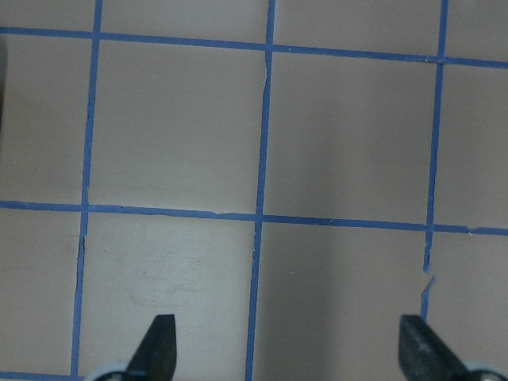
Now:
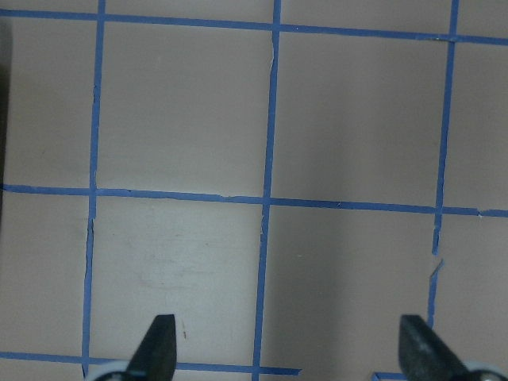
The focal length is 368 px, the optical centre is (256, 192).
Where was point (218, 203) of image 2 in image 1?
[211, 220]
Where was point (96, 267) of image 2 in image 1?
[86, 285]
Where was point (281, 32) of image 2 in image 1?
[274, 52]
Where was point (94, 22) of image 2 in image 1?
[90, 40]
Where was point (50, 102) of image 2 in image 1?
[43, 119]
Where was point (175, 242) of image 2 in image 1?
[167, 259]
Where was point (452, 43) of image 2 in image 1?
[441, 64]
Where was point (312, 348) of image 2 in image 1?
[304, 366]
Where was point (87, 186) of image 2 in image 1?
[79, 203]
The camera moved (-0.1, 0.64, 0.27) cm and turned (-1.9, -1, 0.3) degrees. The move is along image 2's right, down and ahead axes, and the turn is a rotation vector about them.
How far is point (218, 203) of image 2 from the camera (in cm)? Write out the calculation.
Same point in image 1: (211, 220)
Lens distortion: small
Without the rotation = (211, 220) rotated by (1.9, 1, -0.3) degrees = (218, 208)
Parallax in y = 208 - 203 = 5 px, too small to triangulate
Depth by eye: about 50.8 cm
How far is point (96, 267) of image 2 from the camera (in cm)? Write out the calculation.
Same point in image 1: (86, 285)
Lens distortion: small
Without the rotation = (86, 285) rotated by (1.9, 1, -0.3) degrees = (95, 272)
Parallax in y = 272 - 267 = 5 px, too small to triangulate
Depth by eye: about 50.8 cm
